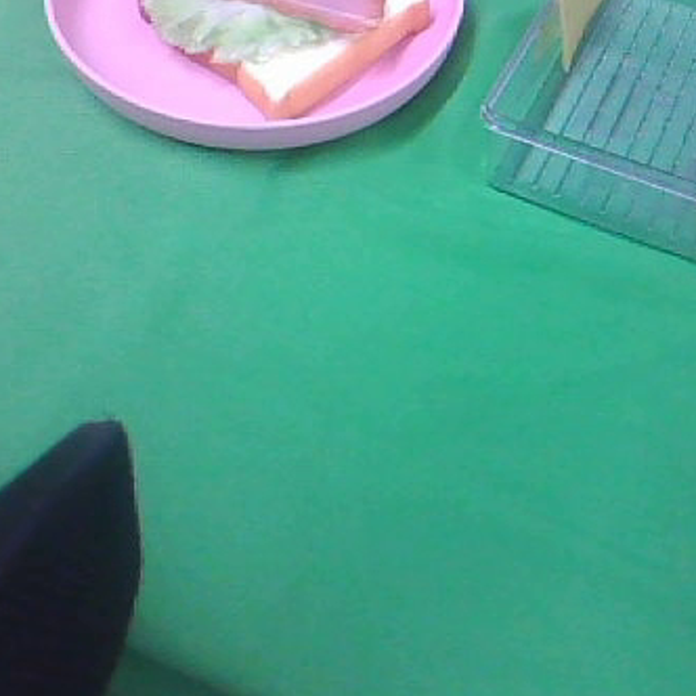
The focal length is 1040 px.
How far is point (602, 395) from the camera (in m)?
0.408
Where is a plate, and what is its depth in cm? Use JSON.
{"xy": [149, 80], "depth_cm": 50.4}
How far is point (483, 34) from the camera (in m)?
0.548
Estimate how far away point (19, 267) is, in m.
0.436
